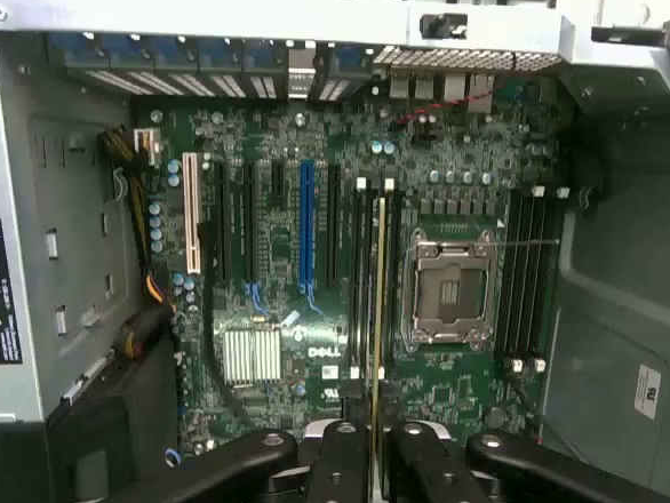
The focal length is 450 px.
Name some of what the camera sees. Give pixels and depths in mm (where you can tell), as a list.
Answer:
- ram (379,320)
- CPU socket (447,290): 363 mm

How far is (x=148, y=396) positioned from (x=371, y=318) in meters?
0.171

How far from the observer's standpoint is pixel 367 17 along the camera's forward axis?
184 mm

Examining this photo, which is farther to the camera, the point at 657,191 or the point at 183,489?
the point at 657,191

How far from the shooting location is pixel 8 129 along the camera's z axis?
18.7 centimetres

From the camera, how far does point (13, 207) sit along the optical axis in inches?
7.50

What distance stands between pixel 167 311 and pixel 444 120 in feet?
0.840

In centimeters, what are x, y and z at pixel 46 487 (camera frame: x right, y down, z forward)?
(-13.1, 10.8, 20.3)

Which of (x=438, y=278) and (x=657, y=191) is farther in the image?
(x=438, y=278)

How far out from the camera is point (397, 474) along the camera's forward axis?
0.323 feet

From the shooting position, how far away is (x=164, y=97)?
0.327 metres

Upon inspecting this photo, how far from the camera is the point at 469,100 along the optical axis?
1.146 ft

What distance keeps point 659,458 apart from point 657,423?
0.069ft

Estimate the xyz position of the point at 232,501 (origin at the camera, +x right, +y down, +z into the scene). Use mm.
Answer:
(-21, 51, 90)

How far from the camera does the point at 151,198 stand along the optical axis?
0.333 meters

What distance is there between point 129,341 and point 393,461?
9.24 inches

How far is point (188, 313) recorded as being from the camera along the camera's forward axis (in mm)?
343

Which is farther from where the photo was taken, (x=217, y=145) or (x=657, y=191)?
(x=217, y=145)
